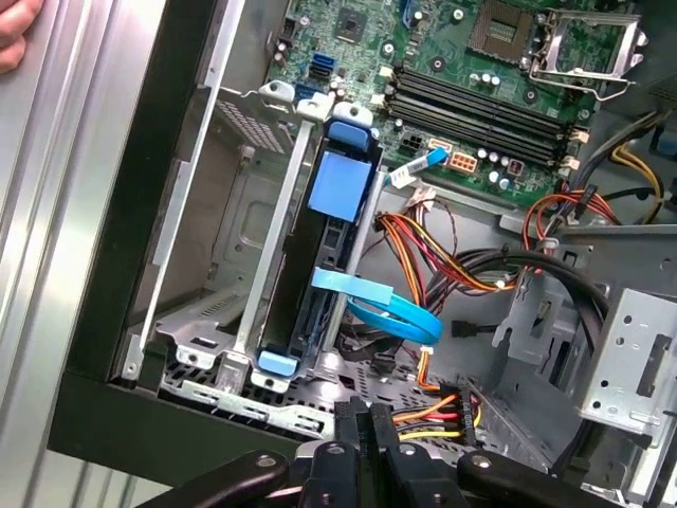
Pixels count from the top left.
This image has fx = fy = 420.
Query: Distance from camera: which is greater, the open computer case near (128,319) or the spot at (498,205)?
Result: spot at (498,205)
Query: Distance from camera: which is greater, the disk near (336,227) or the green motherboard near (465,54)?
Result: green motherboard
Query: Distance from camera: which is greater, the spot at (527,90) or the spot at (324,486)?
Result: spot at (527,90)
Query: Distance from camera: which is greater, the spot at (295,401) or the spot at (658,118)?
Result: spot at (658,118)
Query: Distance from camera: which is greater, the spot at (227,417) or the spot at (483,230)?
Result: spot at (483,230)
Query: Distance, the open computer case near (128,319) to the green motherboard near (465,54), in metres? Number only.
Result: 0.294
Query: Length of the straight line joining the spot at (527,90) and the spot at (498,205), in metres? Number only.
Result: 0.089
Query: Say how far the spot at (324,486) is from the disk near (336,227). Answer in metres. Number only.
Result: 0.116
